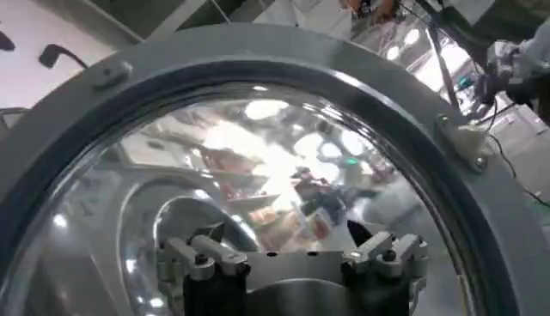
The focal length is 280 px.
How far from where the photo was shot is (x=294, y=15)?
5.200 metres

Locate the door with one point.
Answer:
(259, 59)
